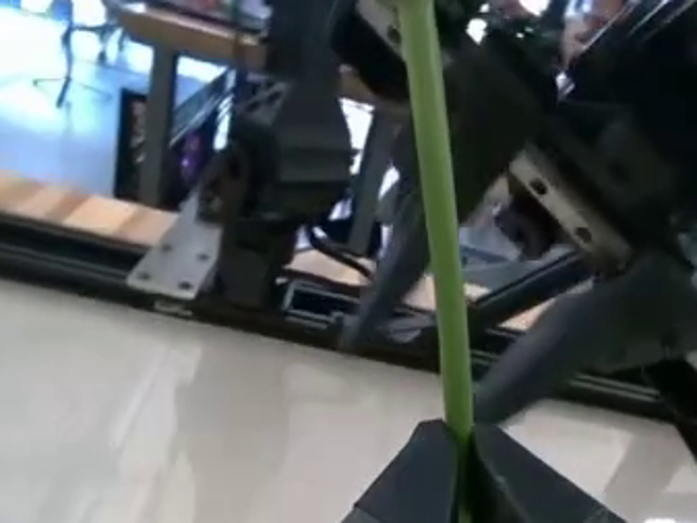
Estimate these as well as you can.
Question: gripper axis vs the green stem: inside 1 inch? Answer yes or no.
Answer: No

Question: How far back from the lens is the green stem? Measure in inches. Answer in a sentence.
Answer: Measured from the camera, the green stem is 3.8 inches away.

